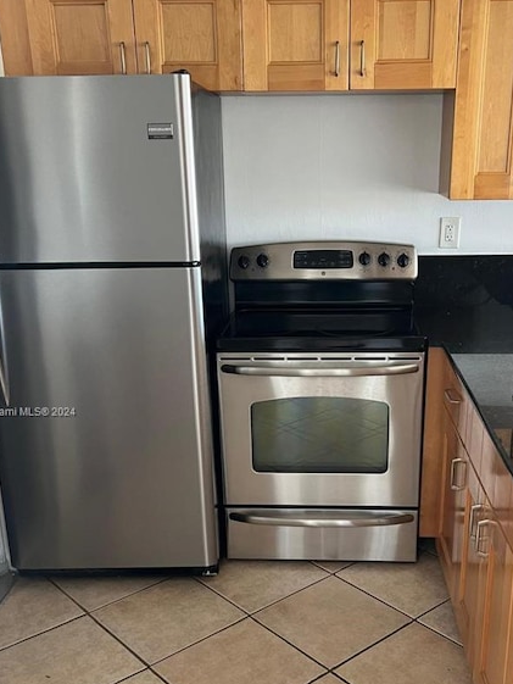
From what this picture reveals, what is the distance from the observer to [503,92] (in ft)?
8.47

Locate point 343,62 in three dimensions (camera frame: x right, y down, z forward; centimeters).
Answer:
(29, -91, 261)

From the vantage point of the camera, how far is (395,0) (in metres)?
2.57

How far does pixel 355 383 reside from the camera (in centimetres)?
259

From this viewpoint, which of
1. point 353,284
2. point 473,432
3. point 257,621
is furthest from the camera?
point 353,284

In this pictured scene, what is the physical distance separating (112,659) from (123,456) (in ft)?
2.14

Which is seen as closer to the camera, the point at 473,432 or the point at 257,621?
the point at 473,432

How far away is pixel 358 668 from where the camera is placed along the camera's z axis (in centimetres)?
221

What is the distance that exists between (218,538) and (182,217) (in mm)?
1169

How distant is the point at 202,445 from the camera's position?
2608 millimetres

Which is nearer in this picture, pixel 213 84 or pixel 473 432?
pixel 473 432

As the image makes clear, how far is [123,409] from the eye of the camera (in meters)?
2.57

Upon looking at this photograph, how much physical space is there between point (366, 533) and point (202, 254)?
1146 millimetres

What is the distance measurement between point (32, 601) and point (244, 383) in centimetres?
106

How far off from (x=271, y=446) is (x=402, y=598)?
70 cm

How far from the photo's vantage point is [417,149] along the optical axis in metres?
2.96

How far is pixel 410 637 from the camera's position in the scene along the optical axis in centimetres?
234

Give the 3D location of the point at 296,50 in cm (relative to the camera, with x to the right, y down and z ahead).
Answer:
(14, -95, 262)

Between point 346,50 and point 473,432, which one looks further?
point 346,50

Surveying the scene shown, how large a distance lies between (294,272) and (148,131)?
0.82 meters

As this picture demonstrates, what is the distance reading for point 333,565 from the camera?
280 cm

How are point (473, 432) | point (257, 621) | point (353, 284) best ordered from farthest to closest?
point (353, 284)
point (257, 621)
point (473, 432)

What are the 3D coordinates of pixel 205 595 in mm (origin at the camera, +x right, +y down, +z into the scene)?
(-181, 889, 2648)
